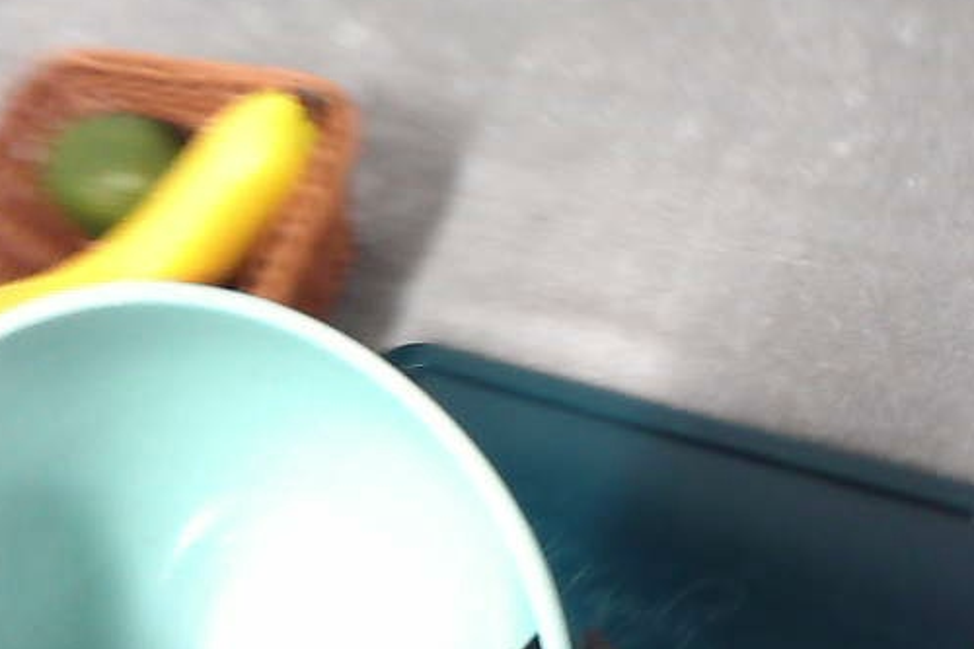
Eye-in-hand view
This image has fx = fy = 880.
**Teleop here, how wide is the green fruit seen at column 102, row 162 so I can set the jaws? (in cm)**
Around 5.5 cm, I'd say.

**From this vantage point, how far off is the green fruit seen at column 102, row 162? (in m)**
The green fruit seen at column 102, row 162 sits about 0.379 m away.

